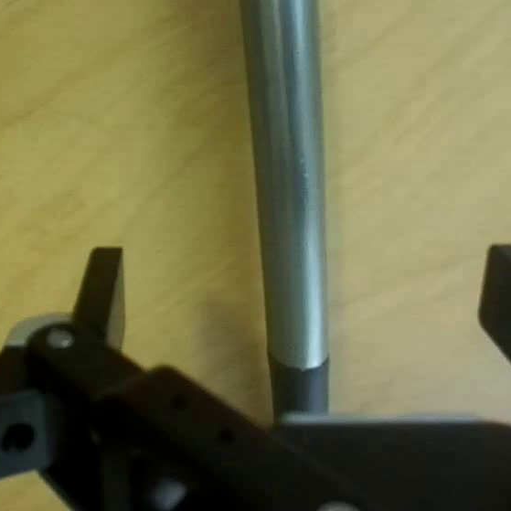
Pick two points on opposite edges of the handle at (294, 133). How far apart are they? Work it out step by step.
Real span ~ 1.9 cm
Edge pixels: (253, 135), (322, 132)
Apparent span = sqrt((322 - 253)**2 + (135 - 132)**2) = 69 px
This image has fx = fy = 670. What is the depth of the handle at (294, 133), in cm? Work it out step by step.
Distance = focal length * real span / apparent span = 670 * 1.9 / 69 = 18.4 cm
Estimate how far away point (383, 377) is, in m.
0.24
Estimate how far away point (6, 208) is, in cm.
21.1
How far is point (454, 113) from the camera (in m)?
0.21
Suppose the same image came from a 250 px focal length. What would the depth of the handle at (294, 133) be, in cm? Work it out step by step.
Distance = focal length * real span / apparent span = 250 * 1.9 / 69 = 6.9 cm
